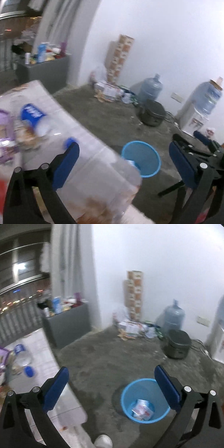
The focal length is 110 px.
the white-tiled table near (87, 160) depth estimate	25 cm
the surface at (118, 37) depth estimate	134 cm
the blue label near (32, 116) depth estimate	22 cm
the surface at (145, 123) depth estimate	117 cm
the surface at (140, 41) depth estimate	125 cm
